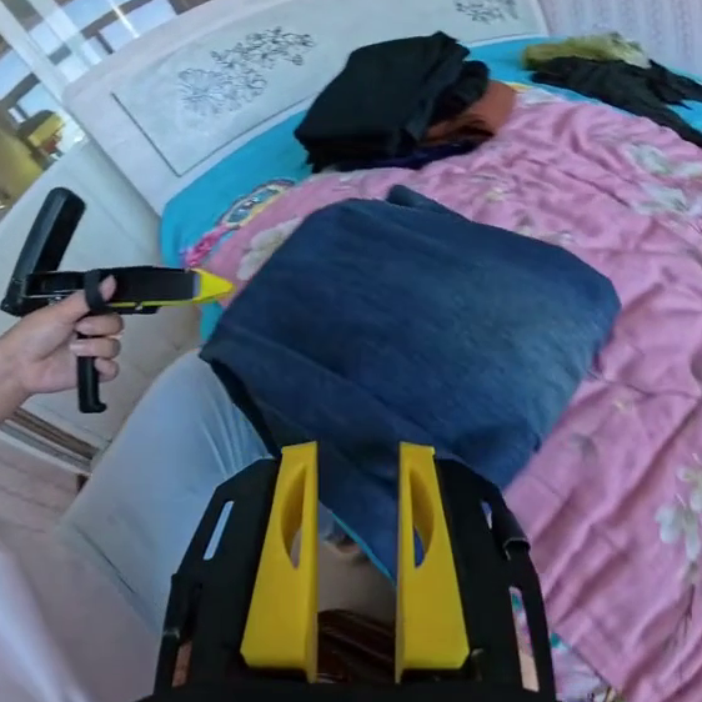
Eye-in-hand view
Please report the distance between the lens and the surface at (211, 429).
approximately 40.3 cm

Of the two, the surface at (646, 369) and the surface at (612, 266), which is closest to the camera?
the surface at (646, 369)

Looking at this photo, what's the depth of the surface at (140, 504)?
approximately 30.1 cm

